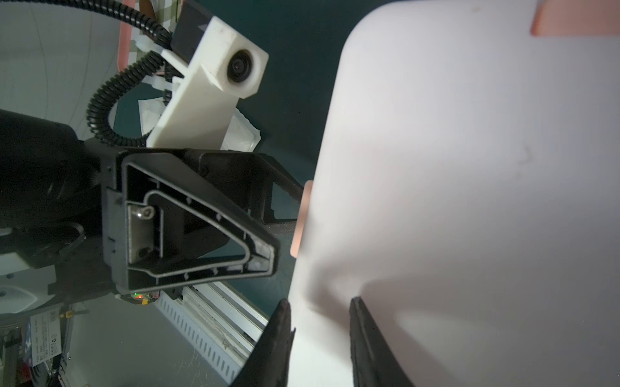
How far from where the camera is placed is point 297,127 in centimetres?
28.4

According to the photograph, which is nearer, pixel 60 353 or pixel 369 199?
pixel 369 199

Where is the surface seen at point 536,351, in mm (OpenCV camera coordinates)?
(67, 45, 65)

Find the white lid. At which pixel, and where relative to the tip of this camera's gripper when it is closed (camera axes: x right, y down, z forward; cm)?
(469, 200), offset (5.1, -4.7, -2.2)

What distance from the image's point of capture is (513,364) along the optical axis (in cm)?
6.8

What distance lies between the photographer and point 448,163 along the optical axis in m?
0.075

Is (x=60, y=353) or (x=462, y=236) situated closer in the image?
(x=462, y=236)

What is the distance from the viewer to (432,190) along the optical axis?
0.253ft

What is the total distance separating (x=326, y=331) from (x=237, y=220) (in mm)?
58

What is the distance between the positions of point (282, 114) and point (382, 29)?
22.3 cm

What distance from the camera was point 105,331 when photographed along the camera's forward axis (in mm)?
522

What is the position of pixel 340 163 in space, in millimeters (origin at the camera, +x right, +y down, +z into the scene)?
(11, -10, 91)

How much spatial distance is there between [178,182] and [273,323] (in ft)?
0.229

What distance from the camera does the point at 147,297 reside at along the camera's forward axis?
1.358 feet

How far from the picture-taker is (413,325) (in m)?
0.079

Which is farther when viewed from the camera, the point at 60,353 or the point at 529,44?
the point at 60,353

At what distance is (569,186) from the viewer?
63mm

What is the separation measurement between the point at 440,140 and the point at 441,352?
69 millimetres
